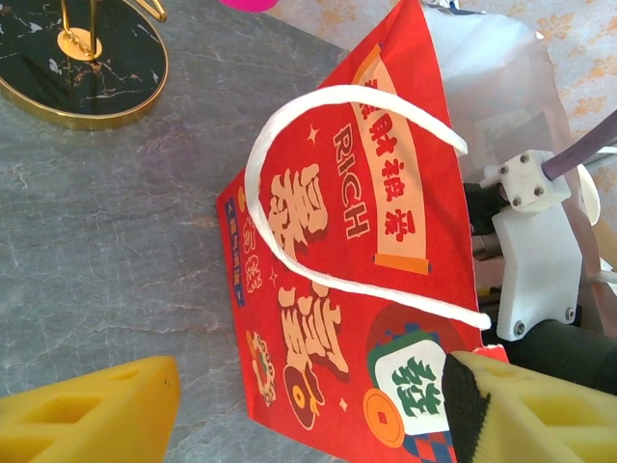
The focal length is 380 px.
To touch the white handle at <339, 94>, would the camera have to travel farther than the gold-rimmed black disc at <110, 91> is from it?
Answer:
no
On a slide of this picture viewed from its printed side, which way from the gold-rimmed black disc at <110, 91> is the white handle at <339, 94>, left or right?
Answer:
right
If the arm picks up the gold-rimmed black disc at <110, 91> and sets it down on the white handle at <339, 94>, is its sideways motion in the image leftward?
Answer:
no
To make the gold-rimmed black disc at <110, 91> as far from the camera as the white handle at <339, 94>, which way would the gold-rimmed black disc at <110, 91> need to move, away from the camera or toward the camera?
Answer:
toward the camera
